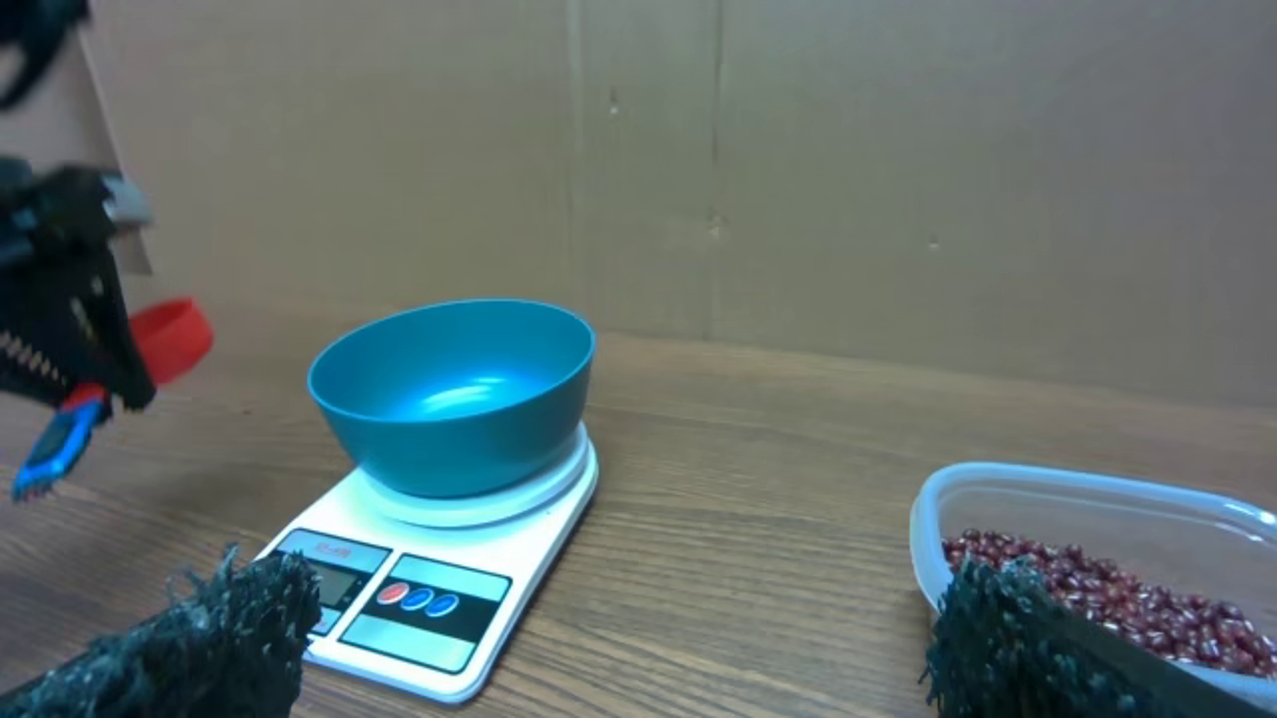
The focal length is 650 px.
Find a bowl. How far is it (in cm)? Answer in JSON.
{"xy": [449, 385], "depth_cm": 46.0}
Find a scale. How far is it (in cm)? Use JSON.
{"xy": [431, 565], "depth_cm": 33.9}
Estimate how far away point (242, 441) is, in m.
0.497
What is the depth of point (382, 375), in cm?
43.4
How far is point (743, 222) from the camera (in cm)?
59.8
